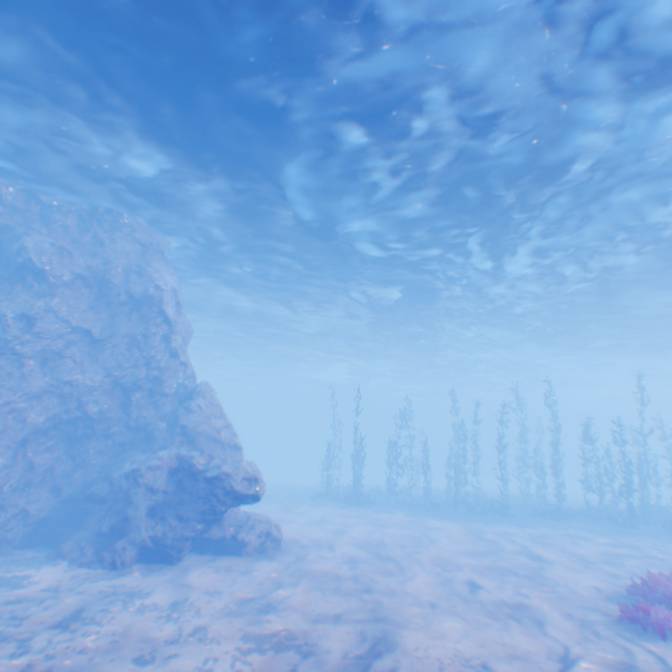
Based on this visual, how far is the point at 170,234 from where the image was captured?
2092 centimetres

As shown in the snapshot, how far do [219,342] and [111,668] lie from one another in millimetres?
36797

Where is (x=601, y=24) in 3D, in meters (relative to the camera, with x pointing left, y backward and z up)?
(-5.89, -9.66, 6.91)

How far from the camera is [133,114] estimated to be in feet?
43.5

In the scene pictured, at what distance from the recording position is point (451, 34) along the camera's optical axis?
10110 mm

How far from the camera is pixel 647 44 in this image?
10048mm

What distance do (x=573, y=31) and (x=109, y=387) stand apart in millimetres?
17680

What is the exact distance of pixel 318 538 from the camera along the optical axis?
17.7m

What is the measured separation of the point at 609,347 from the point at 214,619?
39.2m

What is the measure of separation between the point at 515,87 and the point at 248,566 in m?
15.2

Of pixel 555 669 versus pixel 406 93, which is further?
pixel 406 93

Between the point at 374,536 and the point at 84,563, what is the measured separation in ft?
34.2

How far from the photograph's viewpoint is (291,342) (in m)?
41.5

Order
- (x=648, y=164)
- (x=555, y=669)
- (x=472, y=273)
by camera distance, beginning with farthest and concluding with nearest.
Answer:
1. (x=472, y=273)
2. (x=648, y=164)
3. (x=555, y=669)

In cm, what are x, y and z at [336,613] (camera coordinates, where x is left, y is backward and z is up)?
(-3, -972, -594)

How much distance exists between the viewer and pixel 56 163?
1587 cm

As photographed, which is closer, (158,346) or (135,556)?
(135,556)

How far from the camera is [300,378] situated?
208ft

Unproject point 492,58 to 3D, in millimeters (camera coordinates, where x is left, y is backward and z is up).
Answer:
(-3802, -10666, 6761)

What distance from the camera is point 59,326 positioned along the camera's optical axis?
16.3 m

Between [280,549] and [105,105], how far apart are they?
49.2 feet

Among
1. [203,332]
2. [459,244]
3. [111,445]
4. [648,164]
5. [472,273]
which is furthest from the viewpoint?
[203,332]

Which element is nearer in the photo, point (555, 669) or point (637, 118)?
point (555, 669)
